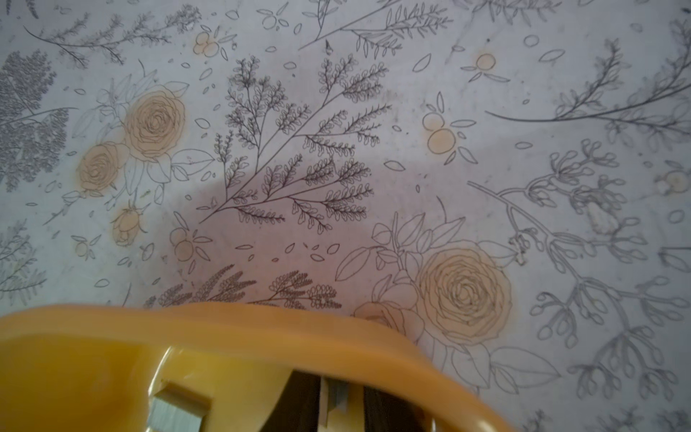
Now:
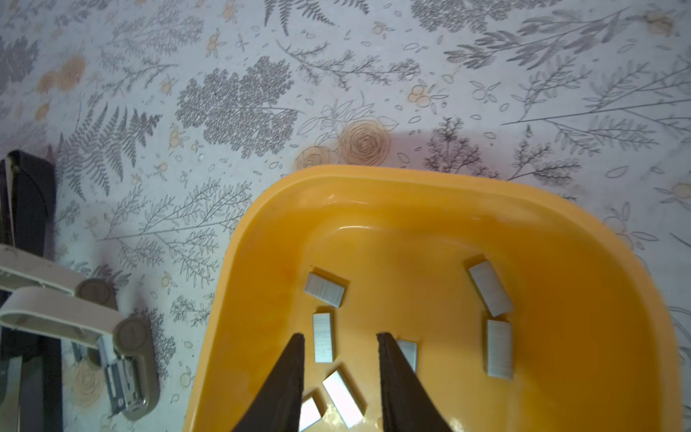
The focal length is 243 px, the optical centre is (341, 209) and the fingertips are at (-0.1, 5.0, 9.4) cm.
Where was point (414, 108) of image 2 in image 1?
[203, 61]
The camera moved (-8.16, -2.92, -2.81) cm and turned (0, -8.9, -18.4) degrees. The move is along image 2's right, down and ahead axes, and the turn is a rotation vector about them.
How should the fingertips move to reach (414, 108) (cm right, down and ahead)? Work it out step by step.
In image 1: (203, 61)
Lens distortion: small
Corrected for the turn = (203, 61) rotated by (0, 8.9, 18.4) degrees = (298, 41)
Disparity in x = 298 − 414 = -116 px
Pixels from centre = 298 − 341 = -43 px
Depth = (focal length × move right − pixels from centre × move ahead) ÷ disparity = (243 × (-8.16) − (-43) × (-2.81)) ÷ (-116) = (-1982.88 − 120.83) ÷ (-116) = -2103.71 ÷ (-116) = 18.1 cm
Right of the camera ≈ 5.5 cm
Down from the camera ≈ -7.1 cm
Offset = (right, down, depth) − fingertips = (5.5, -7.1, 18.1) − (-0.1, 5.0, 9.4) = (5.6, -12.1, 8.7) cm
If I closed now, would that point be between the fingertips? no
